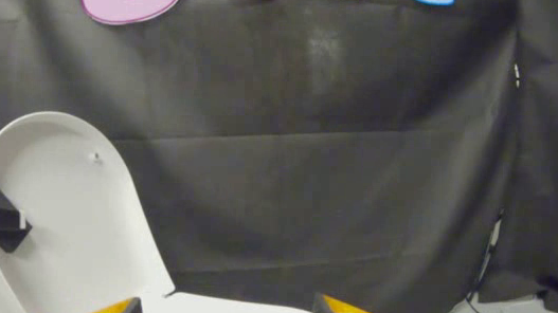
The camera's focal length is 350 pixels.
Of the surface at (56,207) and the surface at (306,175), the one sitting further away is the surface at (306,175).
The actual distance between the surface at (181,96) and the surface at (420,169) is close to 62 cm.
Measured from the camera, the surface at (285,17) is 73 cm away.
